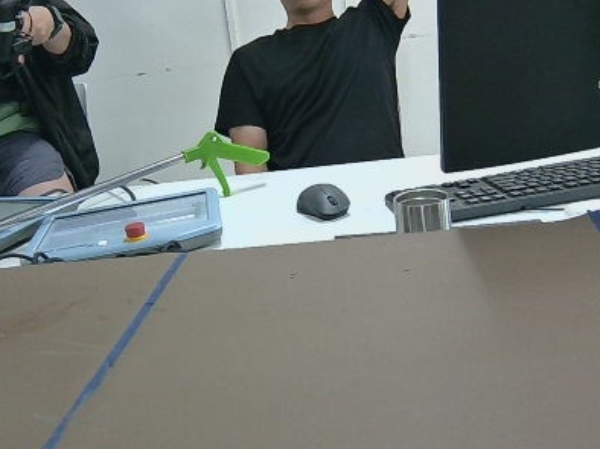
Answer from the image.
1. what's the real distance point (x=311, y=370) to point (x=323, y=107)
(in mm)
roughly 1115 mm
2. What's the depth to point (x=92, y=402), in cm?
roughly 46.9 cm
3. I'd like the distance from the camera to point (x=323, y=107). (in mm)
roughly 1532 mm
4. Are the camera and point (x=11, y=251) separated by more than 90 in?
nope
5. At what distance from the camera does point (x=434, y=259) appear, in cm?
roughly 62.6 cm
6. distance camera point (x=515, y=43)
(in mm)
roughly 714 mm
